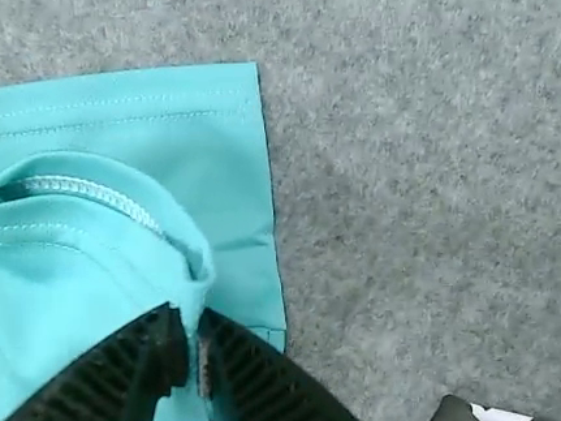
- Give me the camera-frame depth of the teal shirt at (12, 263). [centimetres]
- 17.9 centimetres
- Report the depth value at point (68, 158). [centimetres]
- 17.2 centimetres
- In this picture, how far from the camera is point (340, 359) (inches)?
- 9.0 inches
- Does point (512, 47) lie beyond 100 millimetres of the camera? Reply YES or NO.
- YES
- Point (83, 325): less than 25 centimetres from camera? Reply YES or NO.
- YES
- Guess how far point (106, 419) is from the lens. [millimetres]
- 94 millimetres
